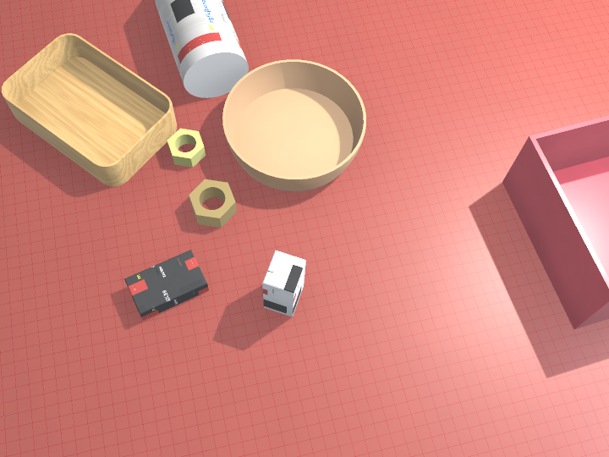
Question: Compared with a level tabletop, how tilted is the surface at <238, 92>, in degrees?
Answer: about 81 deg

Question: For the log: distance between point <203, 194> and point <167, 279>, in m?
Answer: about 0.093 m

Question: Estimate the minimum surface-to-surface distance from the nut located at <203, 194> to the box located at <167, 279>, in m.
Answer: about 0.034 m

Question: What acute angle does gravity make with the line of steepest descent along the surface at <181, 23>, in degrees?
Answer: about 56 deg

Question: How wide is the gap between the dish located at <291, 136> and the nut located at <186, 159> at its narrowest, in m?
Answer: about 0.023 m

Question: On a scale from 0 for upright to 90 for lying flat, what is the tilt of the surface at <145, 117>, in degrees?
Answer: about 90 deg

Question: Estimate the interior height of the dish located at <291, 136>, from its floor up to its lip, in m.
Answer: about 0.035 m

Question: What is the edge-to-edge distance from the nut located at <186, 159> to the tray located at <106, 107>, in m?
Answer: about 0.008 m

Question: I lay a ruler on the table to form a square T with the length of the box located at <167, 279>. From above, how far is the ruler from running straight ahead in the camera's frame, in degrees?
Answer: about 27 deg

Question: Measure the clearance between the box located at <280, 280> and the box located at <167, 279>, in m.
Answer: about 0.053 m

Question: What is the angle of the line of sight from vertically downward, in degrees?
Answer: about 26 deg

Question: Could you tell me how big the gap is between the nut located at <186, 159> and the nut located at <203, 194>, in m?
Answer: about 0.029 m

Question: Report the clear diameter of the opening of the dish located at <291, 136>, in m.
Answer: about 0.134 m

